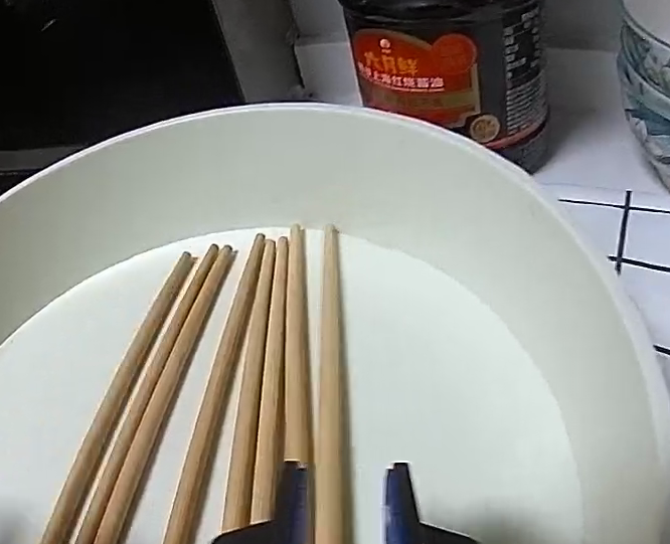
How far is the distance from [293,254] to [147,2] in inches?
7.33

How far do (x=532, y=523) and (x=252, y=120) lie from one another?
0.179 meters

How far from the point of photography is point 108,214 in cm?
26.5

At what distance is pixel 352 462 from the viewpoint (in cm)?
18.7

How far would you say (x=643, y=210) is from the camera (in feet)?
0.831

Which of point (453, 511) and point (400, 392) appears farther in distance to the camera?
point (400, 392)

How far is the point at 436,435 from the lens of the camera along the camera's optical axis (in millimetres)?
187

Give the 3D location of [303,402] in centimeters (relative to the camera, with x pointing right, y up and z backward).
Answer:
(-1.1, -4.3, -20.1)

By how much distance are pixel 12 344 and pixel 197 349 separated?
101mm

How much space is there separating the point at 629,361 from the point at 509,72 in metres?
0.174

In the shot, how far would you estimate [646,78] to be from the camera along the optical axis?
23.7 centimetres

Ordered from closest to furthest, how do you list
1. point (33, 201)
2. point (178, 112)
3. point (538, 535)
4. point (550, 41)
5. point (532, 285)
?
point (538, 535)
point (532, 285)
point (33, 201)
point (550, 41)
point (178, 112)

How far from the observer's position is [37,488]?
7.93 inches

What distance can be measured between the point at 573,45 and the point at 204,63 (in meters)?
0.214

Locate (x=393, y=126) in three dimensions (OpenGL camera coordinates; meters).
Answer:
(0.020, 0.051, -0.212)

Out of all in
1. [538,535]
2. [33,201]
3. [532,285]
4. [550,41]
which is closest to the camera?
[538,535]

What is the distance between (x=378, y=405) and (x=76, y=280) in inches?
6.30

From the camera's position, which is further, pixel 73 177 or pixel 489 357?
pixel 73 177

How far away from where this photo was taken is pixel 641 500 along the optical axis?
0.112m

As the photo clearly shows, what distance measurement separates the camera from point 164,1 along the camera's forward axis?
0.315 metres

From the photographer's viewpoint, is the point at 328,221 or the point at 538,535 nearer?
the point at 538,535

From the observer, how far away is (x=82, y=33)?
13.76 inches

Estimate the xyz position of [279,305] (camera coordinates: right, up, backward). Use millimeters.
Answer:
(-21, -12, -234)
